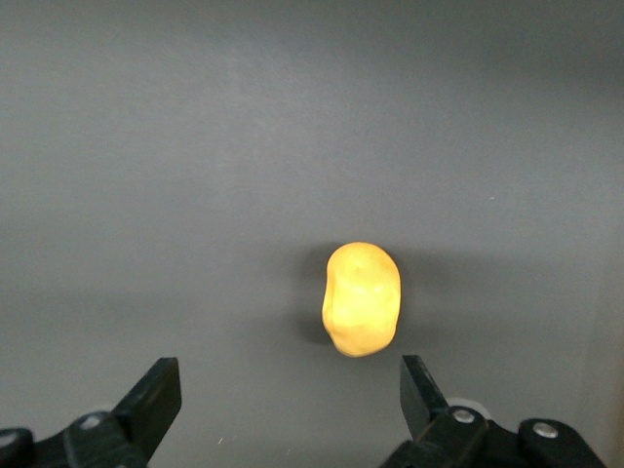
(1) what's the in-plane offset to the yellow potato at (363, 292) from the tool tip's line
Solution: right 4.6 centimeters / up 1.1 centimeters
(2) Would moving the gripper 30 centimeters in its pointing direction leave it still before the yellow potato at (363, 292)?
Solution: no
